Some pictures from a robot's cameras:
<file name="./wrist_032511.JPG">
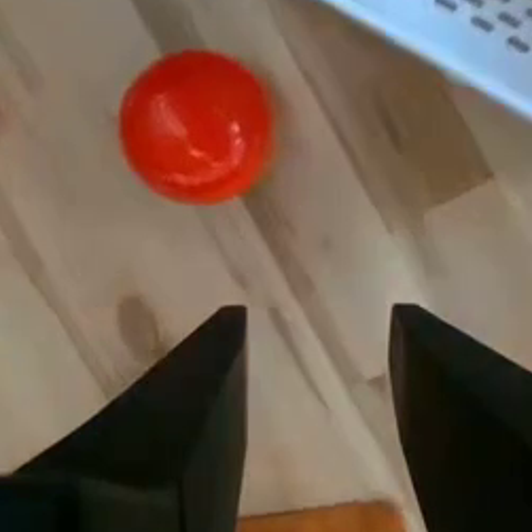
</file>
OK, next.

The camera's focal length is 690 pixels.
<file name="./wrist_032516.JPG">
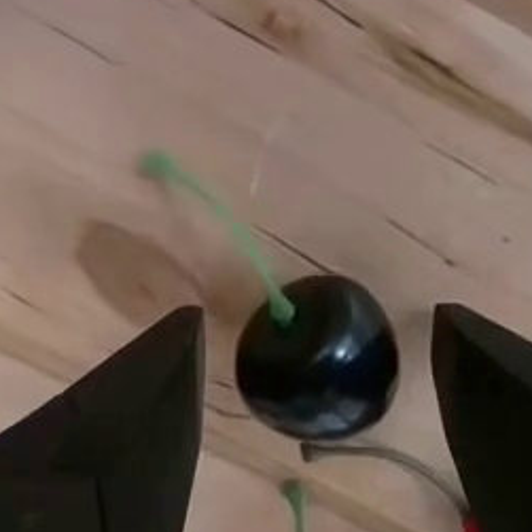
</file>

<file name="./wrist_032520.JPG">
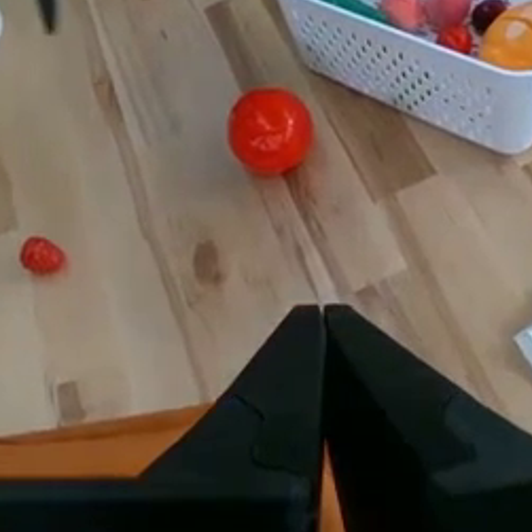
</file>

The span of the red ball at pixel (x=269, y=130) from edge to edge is 5.3 cm.
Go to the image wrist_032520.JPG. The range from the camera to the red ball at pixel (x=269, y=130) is 42.6 cm.
